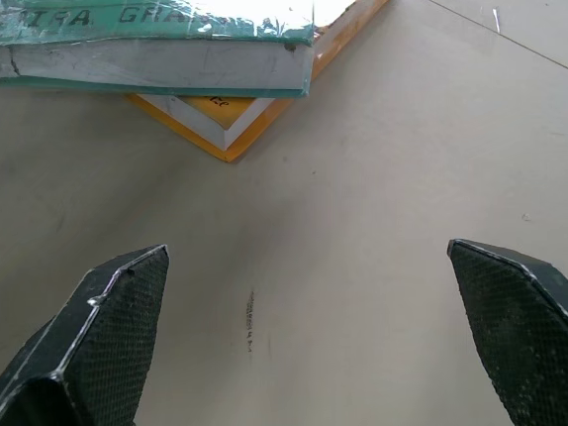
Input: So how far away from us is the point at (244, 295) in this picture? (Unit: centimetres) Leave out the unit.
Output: 17.4
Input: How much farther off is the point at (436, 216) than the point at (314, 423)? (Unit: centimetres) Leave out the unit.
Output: 5.5
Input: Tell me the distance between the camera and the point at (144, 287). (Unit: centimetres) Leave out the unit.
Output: 8.4
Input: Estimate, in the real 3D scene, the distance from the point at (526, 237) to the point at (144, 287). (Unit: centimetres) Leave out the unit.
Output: 19.8
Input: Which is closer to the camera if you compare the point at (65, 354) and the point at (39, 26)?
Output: point at (65, 354)
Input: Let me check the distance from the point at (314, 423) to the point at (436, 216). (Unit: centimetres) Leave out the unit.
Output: 11.9
